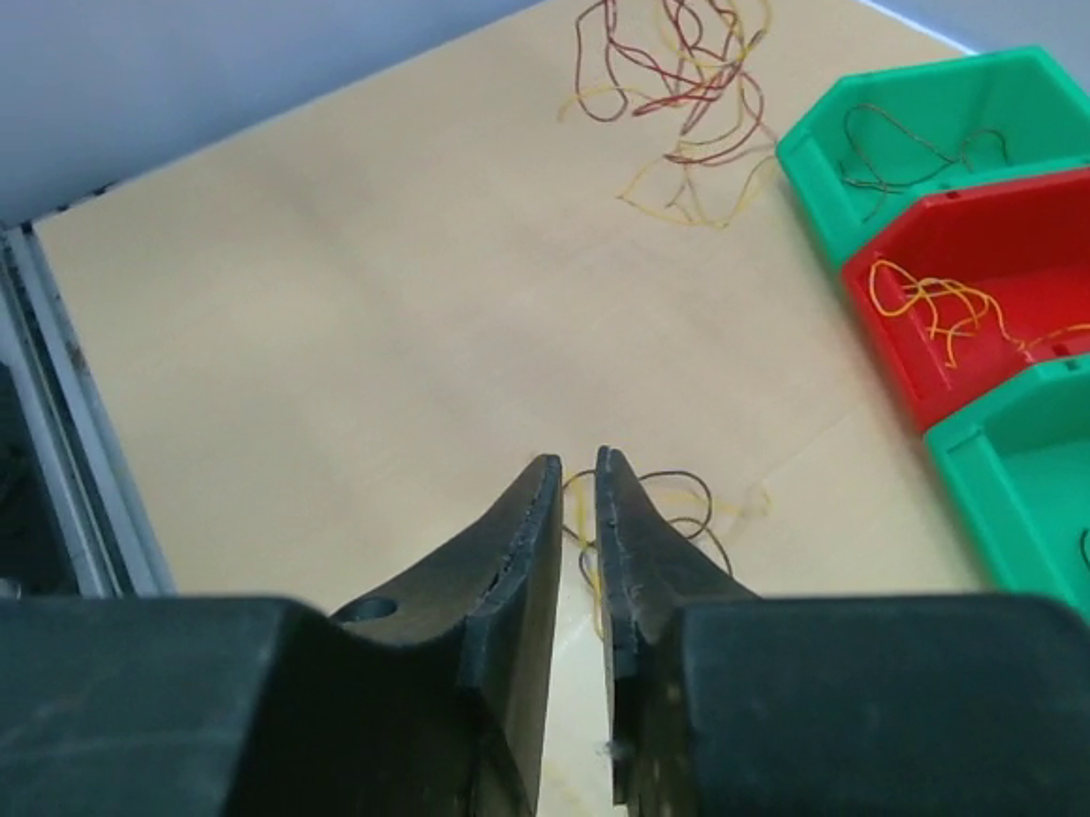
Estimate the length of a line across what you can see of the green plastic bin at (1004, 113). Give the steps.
True size ≈ 18.3 cm
Edge pixels: (796, 189), (1074, 84)
Size in the image = √((1074 − 796)² + (189 − 84)²) = 297 px
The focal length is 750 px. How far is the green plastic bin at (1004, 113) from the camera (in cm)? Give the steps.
Distance from the camera = focal length × true size ÷ size in the image = 750 × 18.3 ÷ 297 = 46.2 cm
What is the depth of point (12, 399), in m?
0.467
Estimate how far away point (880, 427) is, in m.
0.423
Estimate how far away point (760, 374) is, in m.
0.449
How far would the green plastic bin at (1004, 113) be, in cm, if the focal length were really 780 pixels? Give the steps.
Distance from the camera = focal length × true size ÷ size in the image = 780 × 18.3 ÷ 297 = 48.1 cm
